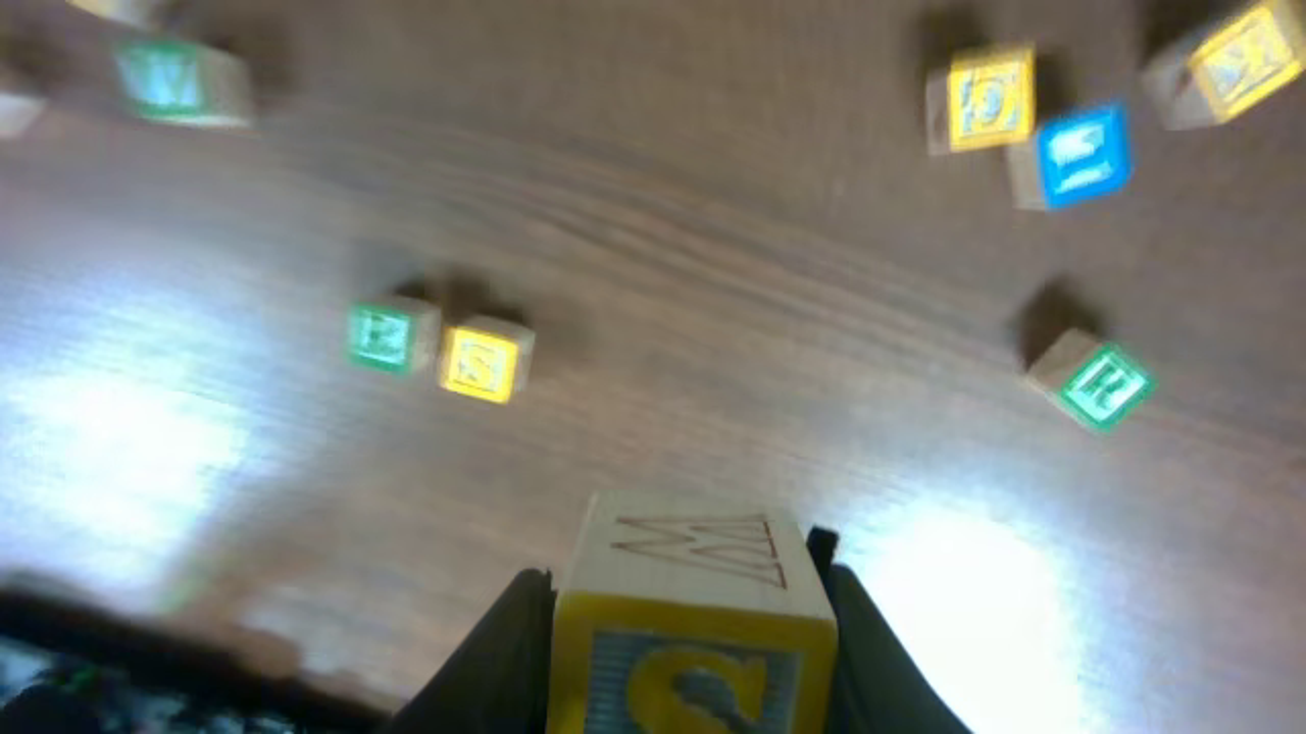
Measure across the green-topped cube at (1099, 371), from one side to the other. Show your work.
Actual size ≈ 3.2 cm
Opposite edges: (1064, 407), (1121, 350)
Apparent size = √((1121 - 1064)² + (407 - 350)²) = 81 px
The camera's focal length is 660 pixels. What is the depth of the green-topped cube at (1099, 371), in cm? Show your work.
Depth = focal length × actual size / apparent size = 660 × 3.2 / 81 = 26.1 cm
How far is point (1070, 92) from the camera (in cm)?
27.7
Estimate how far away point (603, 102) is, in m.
0.30
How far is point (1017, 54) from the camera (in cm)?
24.7
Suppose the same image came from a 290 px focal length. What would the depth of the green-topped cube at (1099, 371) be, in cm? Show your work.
Depth = focal length × actual size / apparent size = 290 × 3.2 / 81 = 11.5 cm
